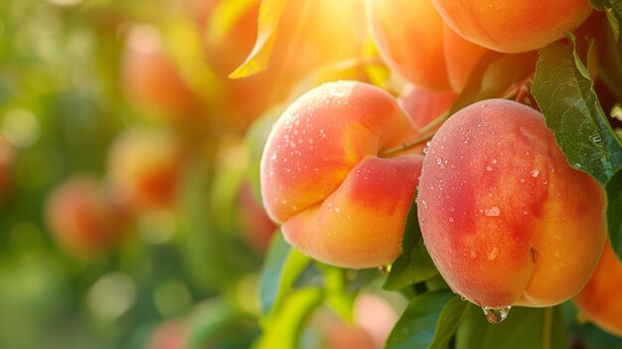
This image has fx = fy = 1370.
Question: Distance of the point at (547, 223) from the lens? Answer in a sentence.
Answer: The distance from the camera to the point at (547, 223) is 451 mm.

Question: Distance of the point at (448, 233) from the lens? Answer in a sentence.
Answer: The distance from the camera to the point at (448, 233) is 456 mm.

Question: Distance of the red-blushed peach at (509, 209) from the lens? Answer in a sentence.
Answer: The distance from the camera to the red-blushed peach at (509, 209) is 450 mm.

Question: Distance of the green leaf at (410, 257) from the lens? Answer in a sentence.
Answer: The distance from the camera to the green leaf at (410, 257) is 496 mm.

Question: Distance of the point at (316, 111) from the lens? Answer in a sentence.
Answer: The distance from the camera to the point at (316, 111) is 499 mm.

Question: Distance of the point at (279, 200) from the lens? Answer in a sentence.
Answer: The distance from the camera to the point at (279, 200) is 507 mm.

